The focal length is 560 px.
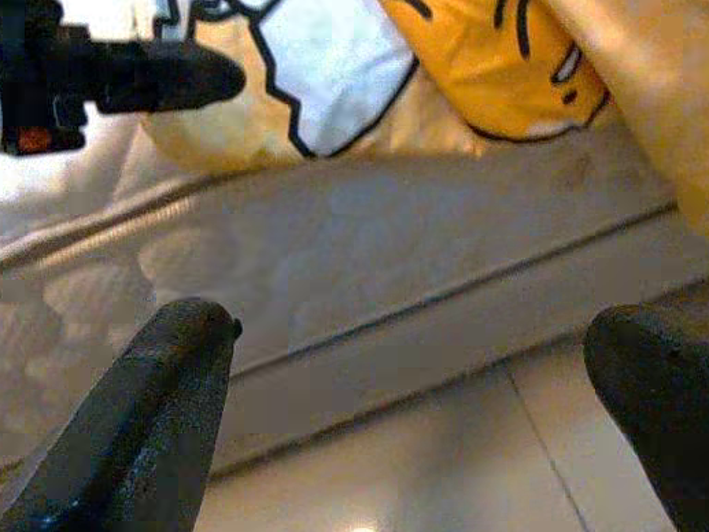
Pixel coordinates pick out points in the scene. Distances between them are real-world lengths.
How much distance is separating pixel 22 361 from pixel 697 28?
0.482m

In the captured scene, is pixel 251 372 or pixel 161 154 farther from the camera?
pixel 251 372

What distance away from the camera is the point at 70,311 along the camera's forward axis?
0.386m

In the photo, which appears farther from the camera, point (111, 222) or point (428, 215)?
point (428, 215)

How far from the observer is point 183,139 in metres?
0.308

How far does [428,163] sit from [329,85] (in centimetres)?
9.7

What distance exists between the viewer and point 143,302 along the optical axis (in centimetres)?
39.8

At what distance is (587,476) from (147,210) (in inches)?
23.30

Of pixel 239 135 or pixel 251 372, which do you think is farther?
pixel 251 372

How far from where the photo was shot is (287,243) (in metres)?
0.397

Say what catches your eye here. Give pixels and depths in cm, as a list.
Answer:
- mattress [390, 268]: 45.9 cm

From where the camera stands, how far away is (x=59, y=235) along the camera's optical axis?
0.342m

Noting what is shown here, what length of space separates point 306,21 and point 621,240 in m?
0.390

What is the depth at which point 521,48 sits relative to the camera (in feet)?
0.996

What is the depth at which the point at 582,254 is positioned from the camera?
21.19 inches

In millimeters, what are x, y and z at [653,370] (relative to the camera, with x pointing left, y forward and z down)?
(-44, 80, 16)

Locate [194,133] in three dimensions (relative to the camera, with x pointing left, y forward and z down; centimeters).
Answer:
(8.7, 30.7, -7.1)

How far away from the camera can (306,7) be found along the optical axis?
29.9 centimetres
